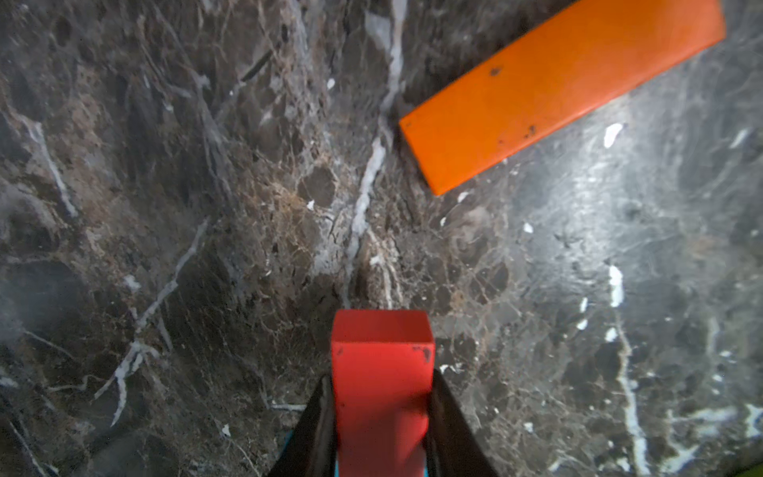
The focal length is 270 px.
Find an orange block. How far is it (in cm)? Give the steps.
Position in the image: (558, 95)
Opposite edges: (537, 26), (585, 114)
Size in pixels = sqrt((585 - 537)**2 + (114 - 26)**2) = 100 px
Actual size ~ 2.9 cm
Depth = focal length * actual size / size in pixels = 270 * 2.9 / 100 = 7.8 cm
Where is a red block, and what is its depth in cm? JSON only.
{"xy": [381, 371], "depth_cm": 7.7}
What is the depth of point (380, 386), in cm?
7.8
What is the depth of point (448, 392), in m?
0.080
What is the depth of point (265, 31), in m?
0.101
